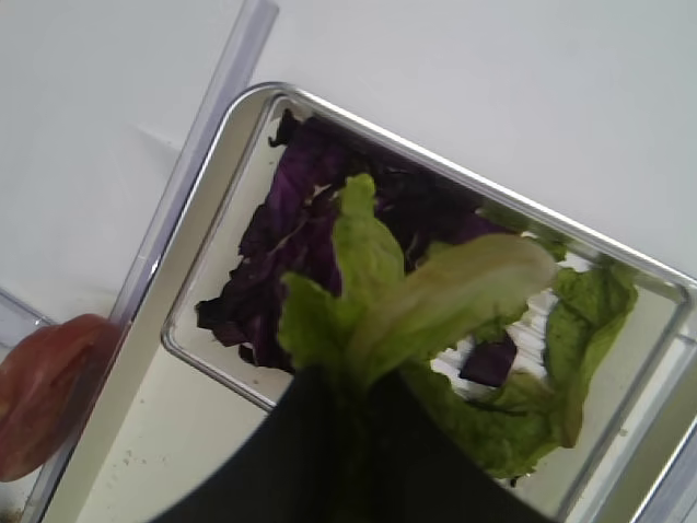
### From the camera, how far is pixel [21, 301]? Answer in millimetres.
331

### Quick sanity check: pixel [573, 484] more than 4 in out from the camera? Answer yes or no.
Yes.

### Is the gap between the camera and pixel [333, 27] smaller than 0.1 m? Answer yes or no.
No.

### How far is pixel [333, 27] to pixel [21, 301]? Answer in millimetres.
247

